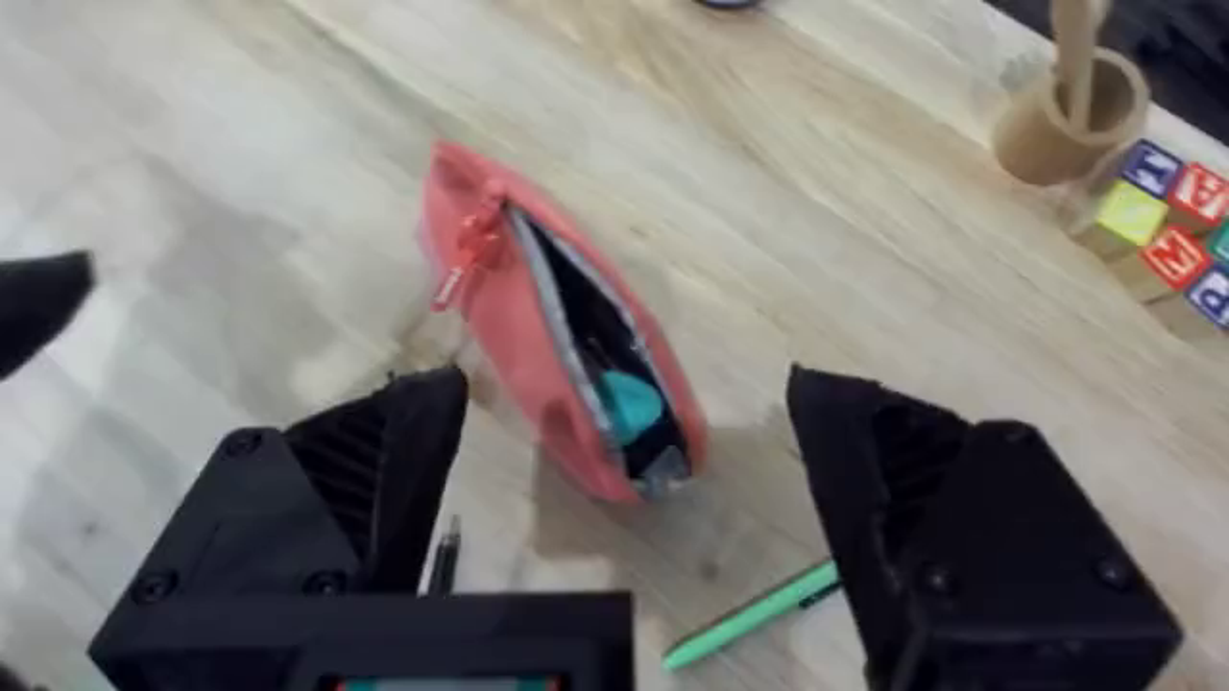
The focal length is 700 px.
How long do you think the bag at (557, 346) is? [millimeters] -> 219 millimeters
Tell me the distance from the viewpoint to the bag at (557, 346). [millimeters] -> 338 millimeters
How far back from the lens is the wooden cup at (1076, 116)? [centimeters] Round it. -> 39 centimeters
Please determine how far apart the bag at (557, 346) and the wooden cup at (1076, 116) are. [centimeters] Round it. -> 32 centimeters
